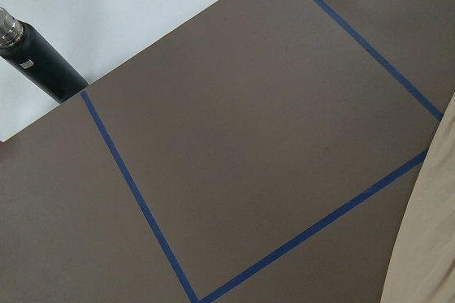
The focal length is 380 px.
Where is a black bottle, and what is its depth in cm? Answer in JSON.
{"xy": [19, 43], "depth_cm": 59.8}
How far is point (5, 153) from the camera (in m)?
0.637
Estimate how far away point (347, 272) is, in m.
0.461
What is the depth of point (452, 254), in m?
0.437
